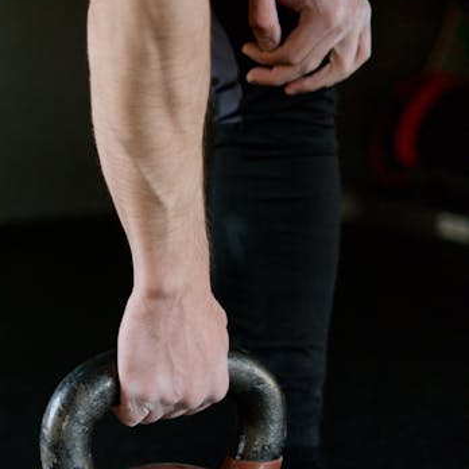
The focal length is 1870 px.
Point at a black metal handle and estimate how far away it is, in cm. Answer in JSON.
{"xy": [105, 394], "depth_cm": 143.6}
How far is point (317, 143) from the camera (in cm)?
169.2
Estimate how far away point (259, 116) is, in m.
1.679
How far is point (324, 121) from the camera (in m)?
1.695
